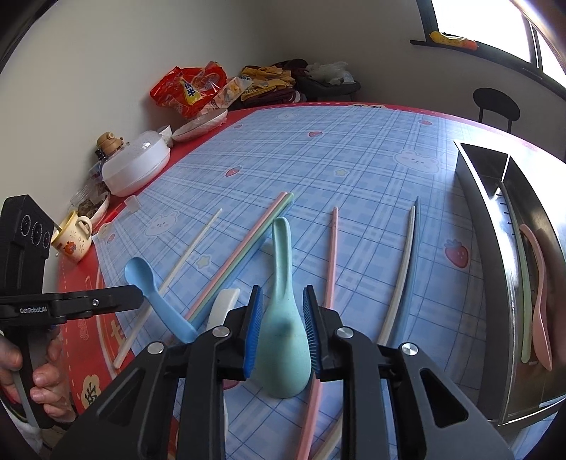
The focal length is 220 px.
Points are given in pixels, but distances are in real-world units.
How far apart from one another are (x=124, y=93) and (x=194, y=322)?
845mm

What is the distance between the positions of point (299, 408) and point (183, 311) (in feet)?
0.432

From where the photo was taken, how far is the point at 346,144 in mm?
304

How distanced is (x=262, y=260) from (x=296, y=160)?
0.177 metres

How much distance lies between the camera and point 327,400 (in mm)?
103

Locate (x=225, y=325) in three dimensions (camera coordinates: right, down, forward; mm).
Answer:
(-24, 39, 86)

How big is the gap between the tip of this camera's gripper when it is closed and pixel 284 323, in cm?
2.0

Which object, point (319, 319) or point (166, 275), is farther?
point (166, 275)

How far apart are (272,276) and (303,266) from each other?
0.027 metres

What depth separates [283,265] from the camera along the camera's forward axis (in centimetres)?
17.7

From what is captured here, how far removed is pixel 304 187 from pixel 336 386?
0.209m

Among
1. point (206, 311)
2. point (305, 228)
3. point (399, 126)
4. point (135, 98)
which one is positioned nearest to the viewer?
point (206, 311)

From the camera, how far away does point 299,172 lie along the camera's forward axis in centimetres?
28.0

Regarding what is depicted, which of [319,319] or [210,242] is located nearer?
[319,319]

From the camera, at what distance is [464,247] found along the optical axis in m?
0.140

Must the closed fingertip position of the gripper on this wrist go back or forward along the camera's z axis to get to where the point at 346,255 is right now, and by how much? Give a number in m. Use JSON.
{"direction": "forward", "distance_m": 0.045}

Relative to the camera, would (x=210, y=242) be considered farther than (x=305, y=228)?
Yes

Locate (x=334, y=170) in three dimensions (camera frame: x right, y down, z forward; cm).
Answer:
(6.8, -8.3, 26.4)

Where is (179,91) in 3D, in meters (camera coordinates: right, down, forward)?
(-0.353, -0.497, 0.567)

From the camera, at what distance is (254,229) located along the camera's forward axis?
21.8cm

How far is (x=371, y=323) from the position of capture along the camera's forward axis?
130 mm

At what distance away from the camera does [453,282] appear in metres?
0.126

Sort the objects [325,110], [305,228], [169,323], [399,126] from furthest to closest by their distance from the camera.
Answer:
[325,110] → [399,126] → [305,228] → [169,323]

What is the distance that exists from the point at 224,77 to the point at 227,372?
872mm

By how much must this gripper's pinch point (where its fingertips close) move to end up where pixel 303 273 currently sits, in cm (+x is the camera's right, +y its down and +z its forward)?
(1.7, -0.6, 4.5)

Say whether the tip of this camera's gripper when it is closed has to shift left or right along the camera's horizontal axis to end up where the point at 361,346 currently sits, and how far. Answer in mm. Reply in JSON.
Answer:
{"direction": "right", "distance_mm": 29}

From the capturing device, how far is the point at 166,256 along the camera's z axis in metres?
0.239
